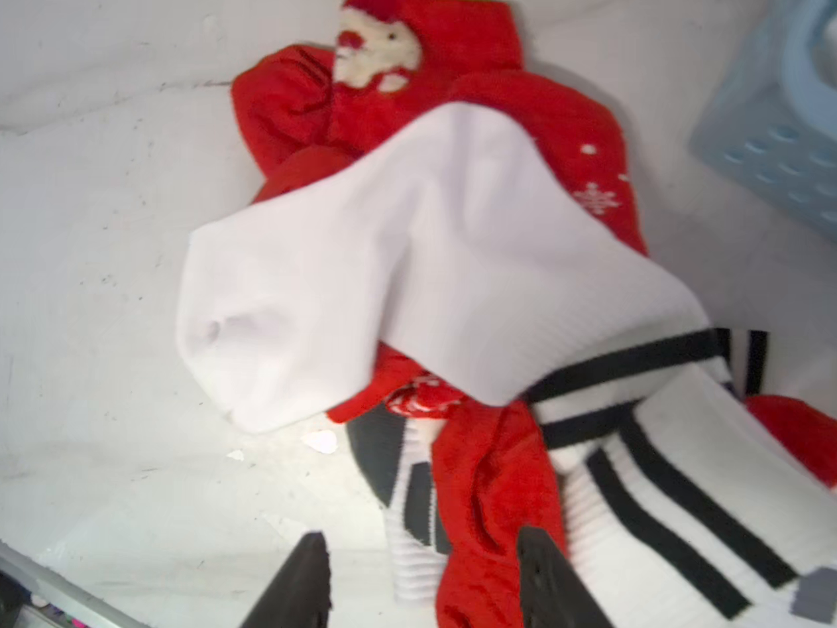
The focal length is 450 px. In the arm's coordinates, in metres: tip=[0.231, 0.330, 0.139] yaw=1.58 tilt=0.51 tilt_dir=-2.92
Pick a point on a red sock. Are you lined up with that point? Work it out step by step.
Red sock: at (480, 484)
Spot straight below the gripper: (447, 445)
Error right in the picture ≈ 0.013 m
Error up in the picture ≈ -0.013 m
Picture right, in the arm's axes = (cos(yaw), sin(yaw)) = (cos(1.58), sin(1.58)) = (-0.009, 1.000)
Picture up, in the arm's axes = (-sin(yaw), cos(yaw)) = (-1.000, -0.009)
Move = error right × picture right + error up × picture up = 0.013 × (-0.009, 1.000) + (-0.013) × (-1.000, -0.009) = (0.013, 0.013) m
Goal = tip + move = (0.231, 0.330) + (0.013, 0.013) = (0.244, 0.343) m
Length of the move = √(0.013² + 0.013²) = 0.018 m
Lined up (within 0.02 m)? 0.018 < 0.02, so yes
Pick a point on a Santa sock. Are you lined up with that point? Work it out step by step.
Santa sock: at (376, 50)
Spot straight below the gripper: (447, 445)
Error right in the picture ≈ -0.033 m
Error up in the picture ≈ 0.156 m
Picture right, in the arm's axes = (cos(yaw), sin(yaw)) = (cos(1.58), sin(1.58)) = (-0.009, 1.000)
Picture up, in the arm's axes = (-sin(yaw), cos(yaw)) = (-1.000, -0.009)
Move = error right × picture right + error up × picture up = -0.033 × (-0.009, 1.000) + 0.156 × (-1.000, -0.009) = (-0.156, -0.034) m
Goal = tip + move = (0.231, 0.330) + (-0.156, -0.034) = (0.075, 0.296) m
Length of the move = √((-0.156)² + (-0.034)²) = 0.160 m
Lined up (within 0.02 m)? 0.160 ≥ 0.02, so no
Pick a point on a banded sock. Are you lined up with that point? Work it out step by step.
Banded sock: at (685, 504)
Spot straight below the gripper: (447, 445)
Error right in the picture ≈ 0.081 m
Error up in the picture ≈ -0.010 m
Picture right, in the arm's axes = (cos(yaw), sin(yaw)) = (cos(1.58), sin(1.58)) = (-0.009, 1.000)
Picture up, in the arm's axes = (-sin(yaw), cos(yaw)) = (-1.000, -0.009)
Move = error right × picture right + error up × picture up = 0.081 × (-0.009, 1.000) + (-0.010) × (-1.000, -0.009) = (0.009, 0.081) m
Goal = tip + move = (0.231, 0.330) + (0.009, 0.081) = (0.240, 0.411) m
Length of the move = √(0.009² + 0.081²) = 0.081 m
Lined up (within 0.02 m)? 0.081 ≥ 0.02, so no
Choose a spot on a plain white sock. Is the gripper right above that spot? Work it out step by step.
Plain white sock: at (411, 257)
Spot straight below the gripper: (447, 445)
Error right in the picture ≈ -0.012 m
Error up in the picture ≈ 0.068 m
Picture right, in the arm's axes = (cos(yaw), sin(yaw)) = (cos(1.58), sin(1.58)) = (-0.009, 1.000)
Picture up, in the arm's axes = (-sin(yaw), cos(yaw)) = (-1.000, -0.009)
Move = error right × picture right + error up × picture up = -0.012 × (-0.009, 1.000) + 0.068 × (-1.000, -0.009) = (-0.068, -0.013) m
Goal = tip + move = (0.231, 0.330) + (-0.068, -0.013) = (0.163, 0.317) m
Length of the move = √((-0.068)² + (-0.013)²) = 0.069 m
Lined up (within 0.02 m)? 0.069 ≥ 0.02, so no
